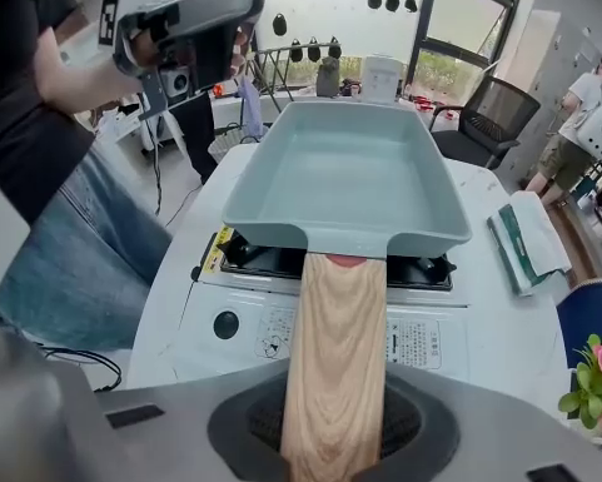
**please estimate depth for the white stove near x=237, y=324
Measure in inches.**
About 5.9 inches.

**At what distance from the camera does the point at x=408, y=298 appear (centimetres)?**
It's about 13.9 centimetres away.

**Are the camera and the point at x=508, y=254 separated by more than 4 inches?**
Yep.

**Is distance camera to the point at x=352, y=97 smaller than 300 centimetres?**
Yep.

